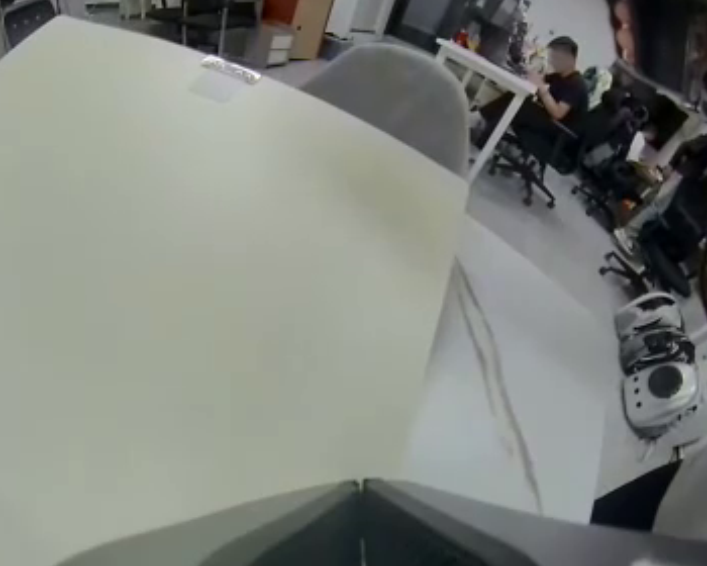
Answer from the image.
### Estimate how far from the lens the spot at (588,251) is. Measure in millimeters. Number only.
2306

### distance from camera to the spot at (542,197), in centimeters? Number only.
263.2

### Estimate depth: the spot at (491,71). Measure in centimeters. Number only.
153.3

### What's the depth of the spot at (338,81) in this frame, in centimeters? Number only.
55.7

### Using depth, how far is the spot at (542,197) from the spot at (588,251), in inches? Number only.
26.4

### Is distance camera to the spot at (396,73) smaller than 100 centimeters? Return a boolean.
True

